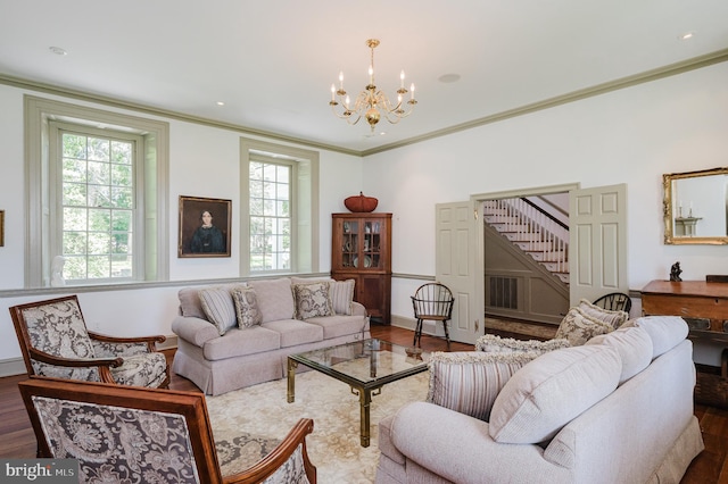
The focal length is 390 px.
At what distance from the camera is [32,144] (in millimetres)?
4102

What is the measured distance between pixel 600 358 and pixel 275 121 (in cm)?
492

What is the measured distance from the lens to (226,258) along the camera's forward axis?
218 inches

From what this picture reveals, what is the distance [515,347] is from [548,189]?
10.7 ft

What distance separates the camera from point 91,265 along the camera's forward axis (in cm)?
470

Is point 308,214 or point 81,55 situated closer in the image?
point 81,55

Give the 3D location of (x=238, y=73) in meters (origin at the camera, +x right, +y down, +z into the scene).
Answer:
(-1.26, -1.70, 3.92)

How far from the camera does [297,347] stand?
4035mm

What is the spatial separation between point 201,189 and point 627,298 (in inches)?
205

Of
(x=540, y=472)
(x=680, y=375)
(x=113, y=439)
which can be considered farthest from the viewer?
(x=680, y=375)

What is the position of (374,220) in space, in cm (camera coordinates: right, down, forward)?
(18, -35, 655)

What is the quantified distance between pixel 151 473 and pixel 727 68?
5011mm

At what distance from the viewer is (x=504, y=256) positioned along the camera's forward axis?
7312mm

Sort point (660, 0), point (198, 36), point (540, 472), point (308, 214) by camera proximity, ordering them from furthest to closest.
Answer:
point (308, 214), point (198, 36), point (660, 0), point (540, 472)

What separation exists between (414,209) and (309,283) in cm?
230

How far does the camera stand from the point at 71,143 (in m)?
4.62

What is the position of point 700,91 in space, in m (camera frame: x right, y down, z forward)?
(3.12, -1.40, 3.62)

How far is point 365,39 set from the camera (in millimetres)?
3250

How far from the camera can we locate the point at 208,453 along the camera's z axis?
3.23 feet

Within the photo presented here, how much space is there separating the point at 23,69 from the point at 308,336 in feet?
12.7

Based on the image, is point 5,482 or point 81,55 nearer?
point 5,482

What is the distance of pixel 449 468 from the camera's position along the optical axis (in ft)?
4.72

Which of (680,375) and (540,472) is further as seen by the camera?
(680,375)
